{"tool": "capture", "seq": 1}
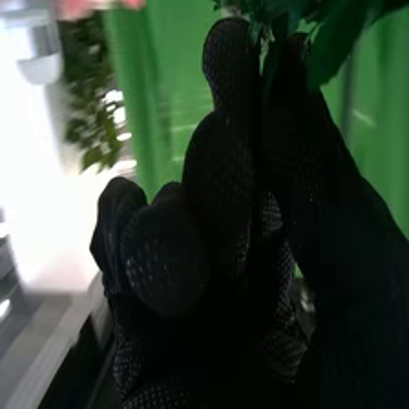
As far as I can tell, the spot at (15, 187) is 9.6 ft from the camera.
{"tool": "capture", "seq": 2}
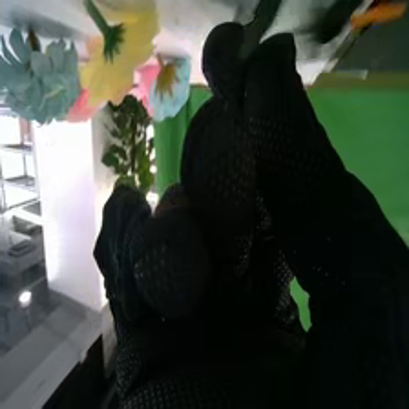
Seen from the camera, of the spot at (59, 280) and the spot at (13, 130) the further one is the spot at (13, 130).
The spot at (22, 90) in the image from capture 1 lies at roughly 8.5 ft from the camera.
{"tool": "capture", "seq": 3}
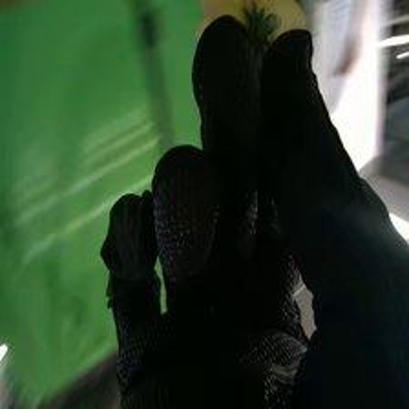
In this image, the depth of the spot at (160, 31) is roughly 3.6 ft.
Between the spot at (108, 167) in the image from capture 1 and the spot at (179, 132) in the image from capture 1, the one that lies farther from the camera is the spot at (108, 167) in the image from capture 1.
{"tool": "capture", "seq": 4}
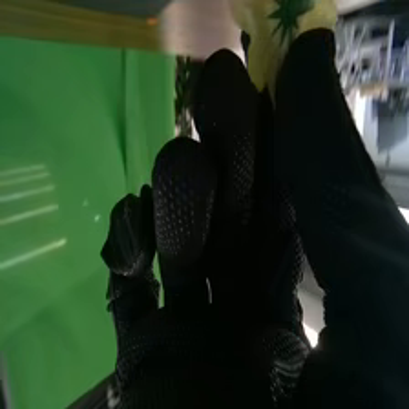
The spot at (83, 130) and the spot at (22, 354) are 2.3 ft apart.
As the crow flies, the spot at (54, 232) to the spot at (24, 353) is 1.2 ft.
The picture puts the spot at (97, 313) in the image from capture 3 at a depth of 4.3 ft.
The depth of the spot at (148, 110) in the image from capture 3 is 3.9 ft.
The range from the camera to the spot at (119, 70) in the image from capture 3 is 3.6 ft.
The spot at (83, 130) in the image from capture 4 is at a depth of 3.5 ft.
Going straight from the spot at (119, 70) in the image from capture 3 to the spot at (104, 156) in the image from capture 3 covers 0.9 ft.
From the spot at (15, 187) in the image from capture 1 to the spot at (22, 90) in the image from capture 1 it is 2.8 ft.
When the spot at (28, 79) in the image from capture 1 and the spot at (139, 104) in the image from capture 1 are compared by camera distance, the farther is the spot at (28, 79) in the image from capture 1.
